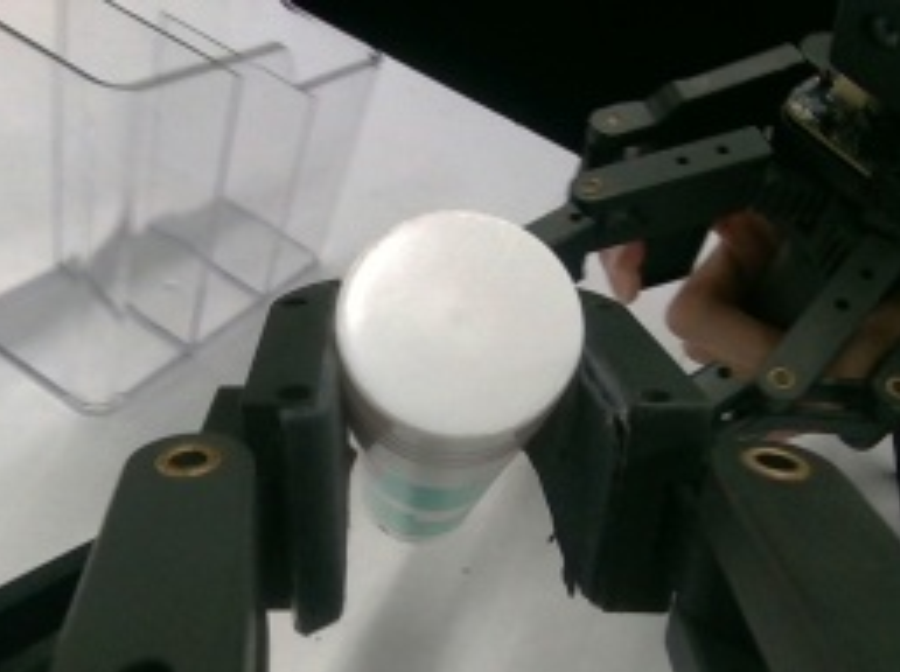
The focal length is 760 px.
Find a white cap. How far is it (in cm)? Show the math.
Location: (453, 334)
Edges: (345, 277), (561, 385)
Size in the image = √((561 − 345)² + (385 − 277)²) = 241 px
Actual size ≈ 3.0 cm
Depth = focal length × actual size / size in the image = 760 × 3.0 / 241 = 9.5 cm
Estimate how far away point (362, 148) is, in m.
0.395
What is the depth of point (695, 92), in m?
0.194
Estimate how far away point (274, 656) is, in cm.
18.9
